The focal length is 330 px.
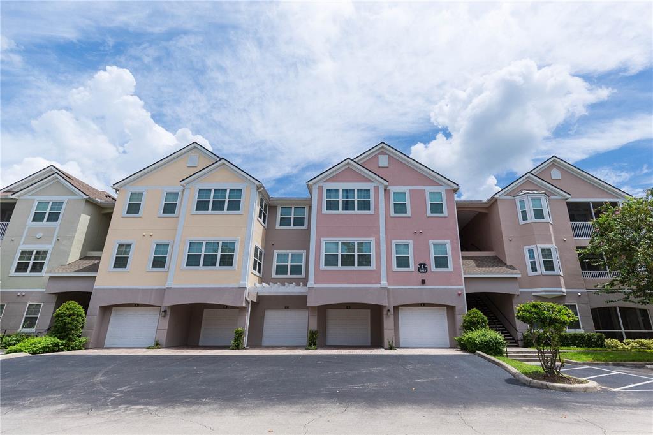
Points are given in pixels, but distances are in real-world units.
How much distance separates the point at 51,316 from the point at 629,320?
36.0 m

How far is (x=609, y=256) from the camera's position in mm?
17969

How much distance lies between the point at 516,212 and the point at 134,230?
79.9 feet

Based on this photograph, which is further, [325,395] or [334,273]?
[334,273]

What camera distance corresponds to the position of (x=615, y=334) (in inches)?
823

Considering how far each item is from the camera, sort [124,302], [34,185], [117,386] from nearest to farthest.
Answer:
1. [117,386]
2. [124,302]
3. [34,185]

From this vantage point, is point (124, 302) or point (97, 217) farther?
point (97, 217)

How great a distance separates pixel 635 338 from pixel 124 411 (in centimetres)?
2751

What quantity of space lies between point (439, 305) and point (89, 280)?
68.9 feet

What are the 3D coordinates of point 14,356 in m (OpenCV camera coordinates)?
(-14.66, 6.55, 15.66)

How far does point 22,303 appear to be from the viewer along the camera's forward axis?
20.6 meters

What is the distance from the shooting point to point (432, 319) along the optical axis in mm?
19359

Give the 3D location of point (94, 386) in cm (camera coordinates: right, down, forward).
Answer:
(-747, 545, 1074)

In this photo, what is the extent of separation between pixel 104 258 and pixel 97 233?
5018mm

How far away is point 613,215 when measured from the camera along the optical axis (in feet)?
60.1

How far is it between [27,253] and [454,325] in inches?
1066

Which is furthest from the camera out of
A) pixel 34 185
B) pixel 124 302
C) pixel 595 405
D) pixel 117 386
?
pixel 34 185

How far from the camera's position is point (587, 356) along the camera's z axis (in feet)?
51.1

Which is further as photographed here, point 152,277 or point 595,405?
point 152,277

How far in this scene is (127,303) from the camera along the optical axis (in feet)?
63.3

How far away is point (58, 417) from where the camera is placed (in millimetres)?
7883

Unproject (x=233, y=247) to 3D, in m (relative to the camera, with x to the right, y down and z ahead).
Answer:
(-5.45, 1.74, 19.58)

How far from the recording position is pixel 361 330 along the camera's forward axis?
20.5 metres
